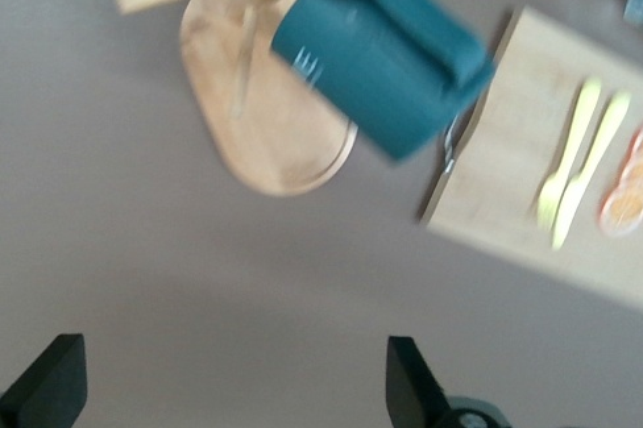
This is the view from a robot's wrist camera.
How big is the gap between the gripper tips and the rack @ (264, 134) in inches?

13 inches

From the wrist camera view, how far is the cup @ (382, 50) from the fingertips in inches?

6 inches

